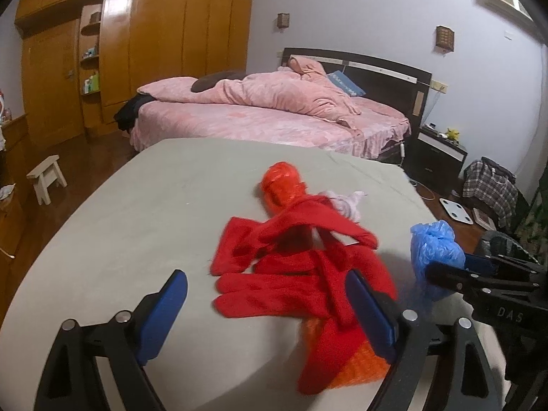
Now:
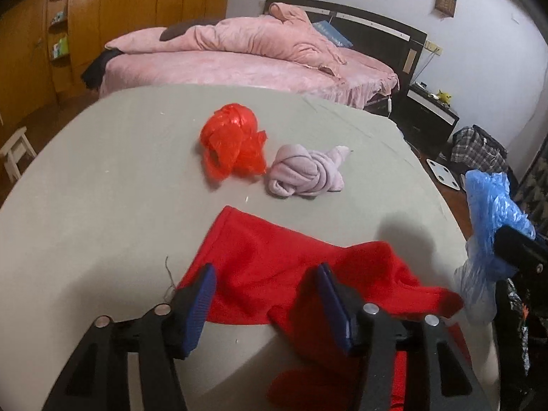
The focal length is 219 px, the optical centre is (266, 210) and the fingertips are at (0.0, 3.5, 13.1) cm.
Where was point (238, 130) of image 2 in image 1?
[291, 181]
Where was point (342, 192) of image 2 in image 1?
[360, 223]
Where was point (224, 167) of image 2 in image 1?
[284, 206]
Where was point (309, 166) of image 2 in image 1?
[338, 205]
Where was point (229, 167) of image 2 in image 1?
[288, 206]
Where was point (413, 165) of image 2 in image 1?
[418, 205]
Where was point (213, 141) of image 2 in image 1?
[274, 188]
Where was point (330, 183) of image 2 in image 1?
[351, 217]
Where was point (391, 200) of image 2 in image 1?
[398, 231]
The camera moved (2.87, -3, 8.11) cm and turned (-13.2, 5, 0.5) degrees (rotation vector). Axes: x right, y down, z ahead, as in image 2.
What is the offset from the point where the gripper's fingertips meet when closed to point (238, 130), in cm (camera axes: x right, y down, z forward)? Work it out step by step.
Same point in image 1: (291, 181)
Lens distortion: small
With the camera's turn undone = (291, 181) rotated by (13.2, -5, -0.5) degrees = (272, 127)
Disparity in x = 272 - 238 = 34 px
Pixels from centre = 272 - 266 = 6 px
Depth = (focal length * move right - pixels from centre * move ahead) / disparity = (219 * 2.87 - 6 * 8.11) / 34 = (628.53 - 48.66) / 34 = 579.87 / 34 = 17.1 cm
Right of the camera ≈ -2.3 cm
Down from the camera ≈ -6.6 cm
From the fingertips = (right, down, depth) - fingertips = (-2.3, -6.6, 17.1) - (0.0, 3.5, 13.1) = (-2.3, -10.1, 4.0) cm
Would closing now pinch that exact spot? no
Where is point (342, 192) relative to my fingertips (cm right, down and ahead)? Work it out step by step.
Same point in image 1: (360, 223)
Lens distortion: too large to triangulate
Depth by eye ≈ 19.0 cm
Right of the camera ≈ 7.0 cm
Down from the camera ≈ -1.6 cm
From the fingertips = (right, down, depth) - fingertips = (7.0, -1.6, 19.0) - (0.0, 3.5, 13.1) = (7.0, -5.1, 5.9) cm
Would closing now pinch that exact spot? no
